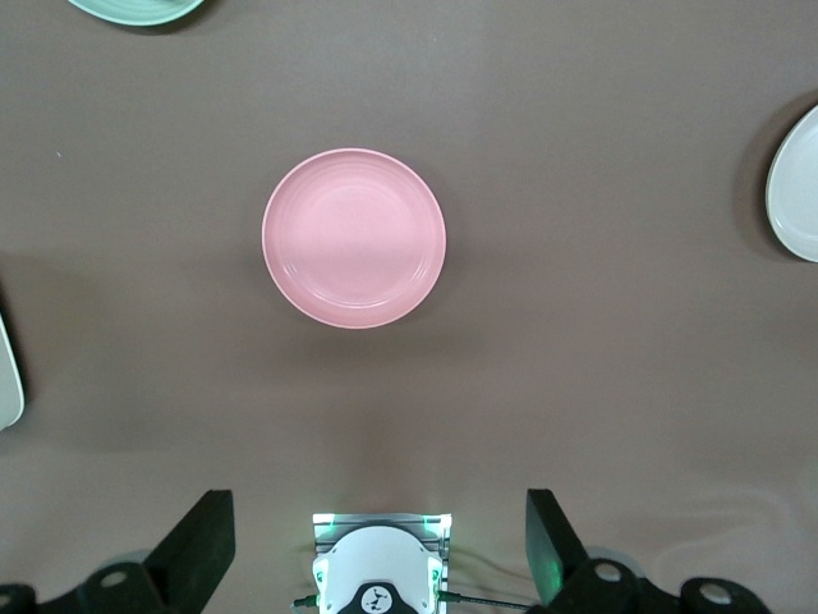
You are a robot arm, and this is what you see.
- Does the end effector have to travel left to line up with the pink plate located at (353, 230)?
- yep
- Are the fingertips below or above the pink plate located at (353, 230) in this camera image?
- The fingertips appear below the pink plate located at (353, 230) in the camera image.
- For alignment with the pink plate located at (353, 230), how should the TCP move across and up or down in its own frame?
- It's 6 centimeters left and 12 centimeters up in the gripper's frame.
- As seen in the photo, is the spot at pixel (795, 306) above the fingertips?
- Yep.
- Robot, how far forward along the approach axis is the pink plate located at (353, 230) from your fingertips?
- Estimated 40 centimeters.
